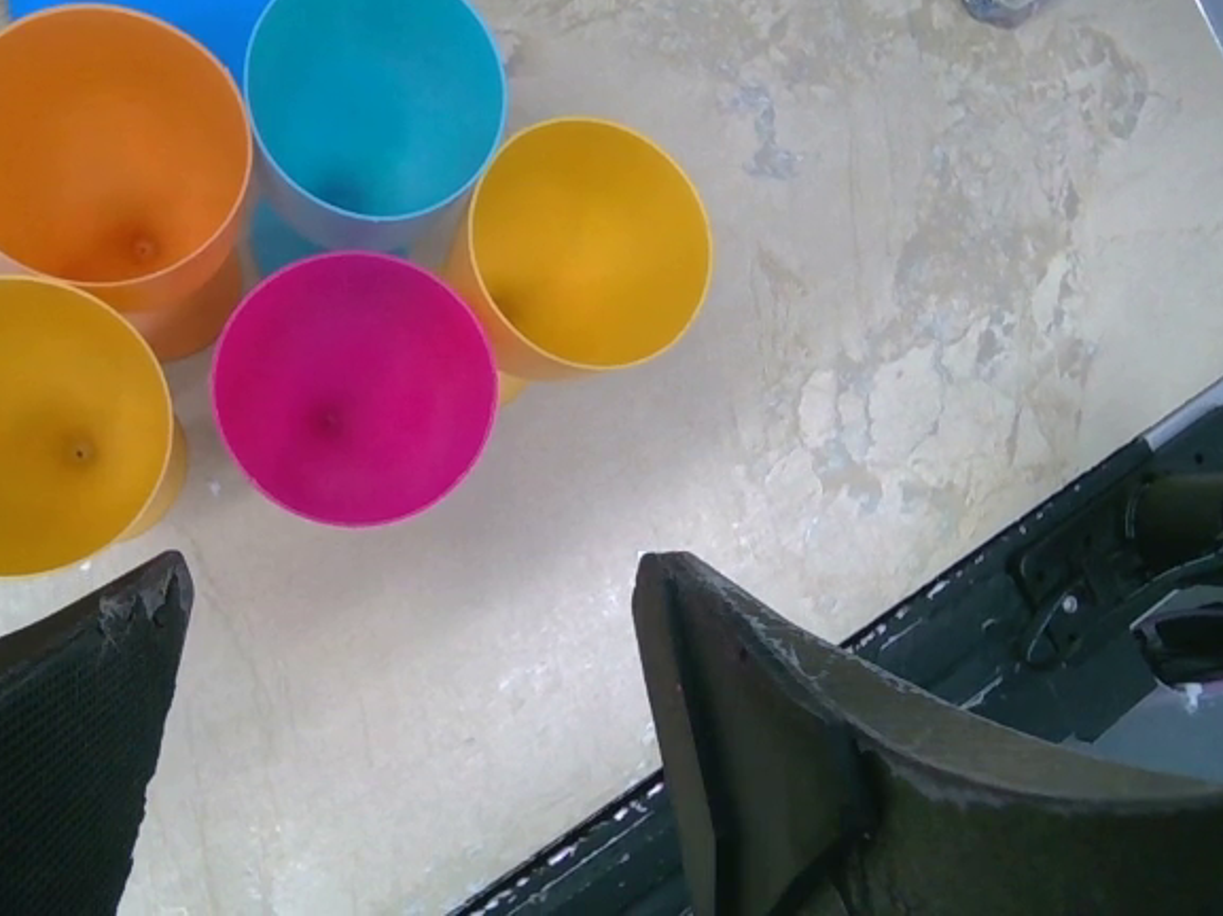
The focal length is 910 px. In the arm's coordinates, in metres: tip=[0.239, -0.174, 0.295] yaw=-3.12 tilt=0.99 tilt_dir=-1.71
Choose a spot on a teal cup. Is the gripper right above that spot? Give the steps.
Teal cup: pixel (376, 94)
Where the gripper would land: (314, 553)
Gap right in the image: about 0.011 m
Gap up in the image: about 0.172 m
Image right, in the arm's axes = (cos(yaw), sin(yaw)) = (cos(-3.12), sin(-3.12)) = (-1.000, -0.022)
Image up, in the arm's axes = (-sin(yaw), cos(yaw)) = (0.022, -1.000)
Move = gap right * image right + gap up * image up = 0.011 * (-1.000, -0.022) + 0.172 * (0.022, -1.000) = (-0.007, -0.172) m
Target = tip + move = (0.239, -0.174) + (-0.007, -0.172) = (0.232, -0.346) m
Length of the move = sqrt((-0.007)^2 + (-0.172)^2) = 0.172 m
Lined up (within 0.02 m)? 0.172 >= 0.02, so no
